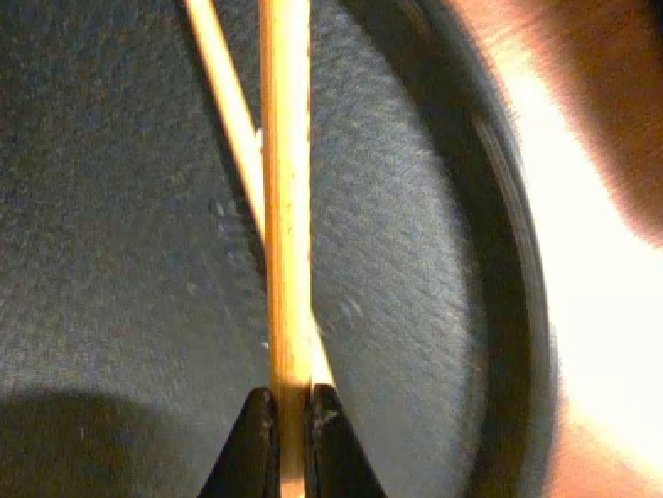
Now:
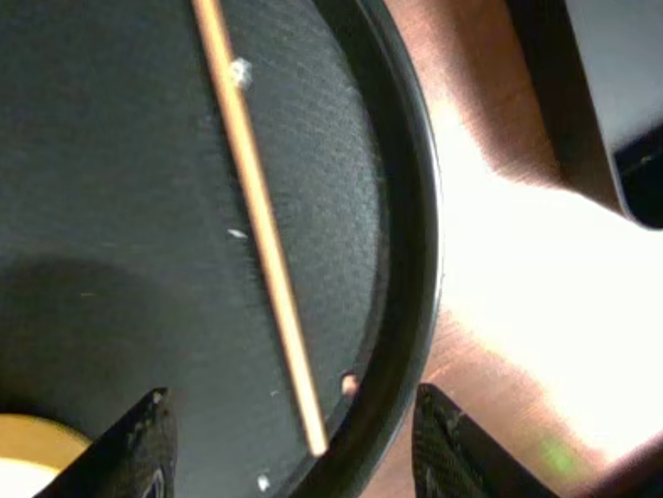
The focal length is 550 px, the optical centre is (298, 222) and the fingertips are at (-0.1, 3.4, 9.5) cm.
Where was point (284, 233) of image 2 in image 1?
[337, 345]
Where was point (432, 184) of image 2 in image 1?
[540, 290]
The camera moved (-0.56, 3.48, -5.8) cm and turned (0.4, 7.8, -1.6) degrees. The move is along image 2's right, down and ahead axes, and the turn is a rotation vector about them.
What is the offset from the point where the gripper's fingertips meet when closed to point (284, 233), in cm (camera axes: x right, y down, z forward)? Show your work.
Same point in image 1: (337, 345)
Lens distortion: small
Corrected for the turn = (337, 345) rotated by (-0.4, -7.8, 1.6) degrees = (259, 349)
Disparity in y = 349 - 233 = 116 px
Pixels from centre = 349 - 222 = 127 px
Depth = (focal length * move down - pixels from centre * move ahead) / disparity = (550 * 3.48 - 127 * (-5.8)) / 116 = (1914 - (-736.6)) / 116 = 2650.6 / 116 = 22.8 cm
Right of the camera = (x - centre x) * depth / focal length = (284 - 298) * 22.8 / 550 = -0.6 cm
Down from the camera = (y - centre y) * depth / focal length = (233 - 222) * 22.8 / 550 = 0.5 cm
Offset = (right, down, depth) - fingertips = (-0.6, 0.5, 22.8) - (-0.1, 3.4, 9.5) = (-0.5, -2.9, 13.3) cm
Is that point where the fingertips would close? no
